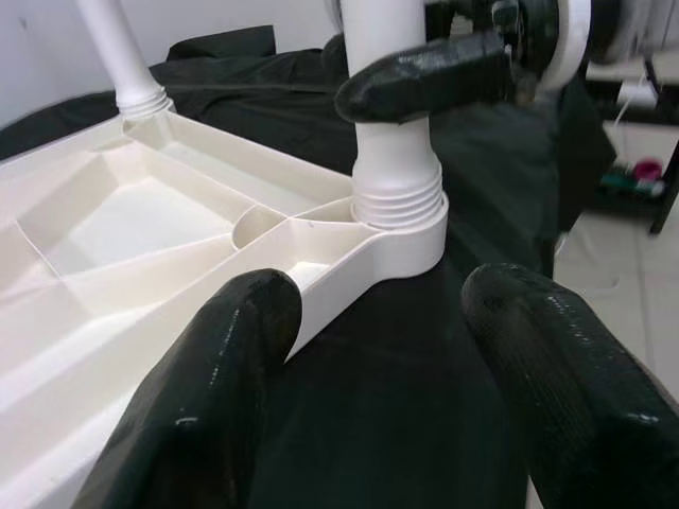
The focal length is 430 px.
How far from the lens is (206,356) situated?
0.058 meters

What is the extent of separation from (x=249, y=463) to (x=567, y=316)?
51 mm

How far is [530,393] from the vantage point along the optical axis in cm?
6.5

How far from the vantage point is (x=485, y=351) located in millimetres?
82

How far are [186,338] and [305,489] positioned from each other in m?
0.032

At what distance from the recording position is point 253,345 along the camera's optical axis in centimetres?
6.7

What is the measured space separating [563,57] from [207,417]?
0.145 metres

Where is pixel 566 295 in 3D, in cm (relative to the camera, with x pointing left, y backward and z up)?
(-3.6, -7.0, -0.7)

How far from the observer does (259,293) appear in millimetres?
73

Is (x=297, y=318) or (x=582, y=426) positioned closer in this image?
(x=582, y=426)

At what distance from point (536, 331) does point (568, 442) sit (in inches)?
0.62

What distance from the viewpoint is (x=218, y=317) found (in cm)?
6.6

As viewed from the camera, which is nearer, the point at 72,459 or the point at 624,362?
the point at 624,362

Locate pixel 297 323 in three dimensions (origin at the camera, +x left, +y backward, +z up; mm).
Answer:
(9, -86, -14)

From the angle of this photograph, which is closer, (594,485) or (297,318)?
(594,485)

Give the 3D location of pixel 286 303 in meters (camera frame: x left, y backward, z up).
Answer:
(0.011, -0.081, -0.009)

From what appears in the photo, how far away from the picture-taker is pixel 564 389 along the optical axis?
5.7 centimetres

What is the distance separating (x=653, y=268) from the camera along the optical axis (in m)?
0.856

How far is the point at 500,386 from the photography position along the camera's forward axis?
7.6 centimetres
